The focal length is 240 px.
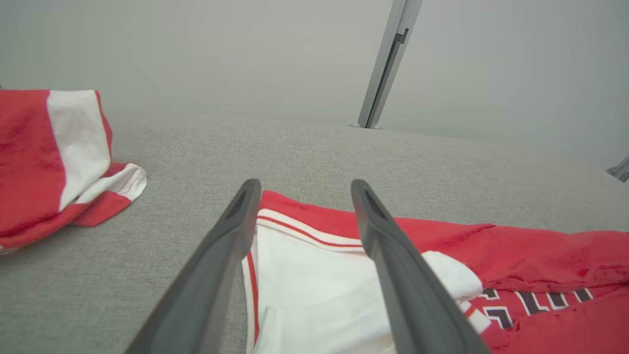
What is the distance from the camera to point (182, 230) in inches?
7.60

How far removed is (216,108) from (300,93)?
0.775 ft

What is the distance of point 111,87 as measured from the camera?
1.979 feet

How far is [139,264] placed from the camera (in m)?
0.167

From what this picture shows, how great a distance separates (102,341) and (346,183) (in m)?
0.228

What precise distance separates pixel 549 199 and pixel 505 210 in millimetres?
103

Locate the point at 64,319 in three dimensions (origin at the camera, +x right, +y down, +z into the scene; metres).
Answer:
(-0.151, 0.089, 0.135)

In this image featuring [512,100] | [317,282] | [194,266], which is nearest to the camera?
[194,266]

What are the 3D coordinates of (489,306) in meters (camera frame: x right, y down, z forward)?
(0.130, 0.100, 0.174)

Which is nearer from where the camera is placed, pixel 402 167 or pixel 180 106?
pixel 402 167

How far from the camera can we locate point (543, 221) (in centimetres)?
27.2

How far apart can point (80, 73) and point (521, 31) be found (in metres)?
1.127

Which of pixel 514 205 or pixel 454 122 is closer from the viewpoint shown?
pixel 514 205

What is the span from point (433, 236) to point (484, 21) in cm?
64.4

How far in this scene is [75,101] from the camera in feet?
0.585

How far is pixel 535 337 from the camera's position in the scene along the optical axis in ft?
0.508

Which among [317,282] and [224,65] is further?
[224,65]

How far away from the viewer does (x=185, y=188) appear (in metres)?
0.230

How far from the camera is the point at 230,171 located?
260 millimetres

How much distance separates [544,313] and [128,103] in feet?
2.849

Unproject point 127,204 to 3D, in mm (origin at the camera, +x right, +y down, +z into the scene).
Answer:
(-161, 28, 203)

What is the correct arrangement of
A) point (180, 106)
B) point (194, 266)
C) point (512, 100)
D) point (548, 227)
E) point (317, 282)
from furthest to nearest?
point (512, 100), point (180, 106), point (548, 227), point (317, 282), point (194, 266)

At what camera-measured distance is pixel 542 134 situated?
2.601 feet
